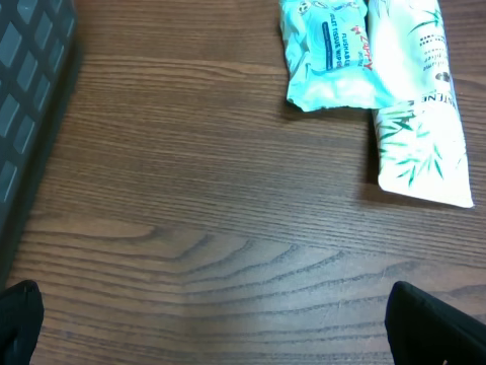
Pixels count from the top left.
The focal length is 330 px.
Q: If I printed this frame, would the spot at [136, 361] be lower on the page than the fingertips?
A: Yes.
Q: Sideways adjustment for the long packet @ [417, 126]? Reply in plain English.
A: 5.7 inches to the right to line up with the long packet @ [417, 126].
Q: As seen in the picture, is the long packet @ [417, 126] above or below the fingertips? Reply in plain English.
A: In the picture, the long packet @ [417, 126] is above the fingertips.
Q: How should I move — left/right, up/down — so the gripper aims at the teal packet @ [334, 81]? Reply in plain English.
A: Move the gripper 3.7 inches to the right and 1.3 inches up.
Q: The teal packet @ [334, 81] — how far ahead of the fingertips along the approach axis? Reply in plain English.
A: Roughly 7.2 inches.
